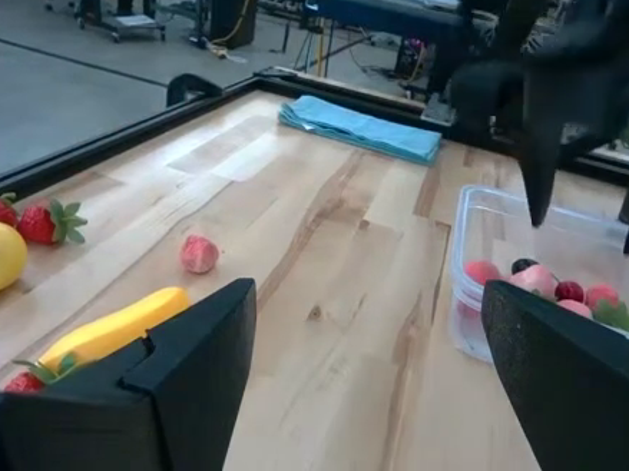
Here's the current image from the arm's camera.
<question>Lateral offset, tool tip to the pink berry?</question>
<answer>11.0 cm left</answer>
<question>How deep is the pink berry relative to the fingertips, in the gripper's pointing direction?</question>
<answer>22.8 cm</answer>
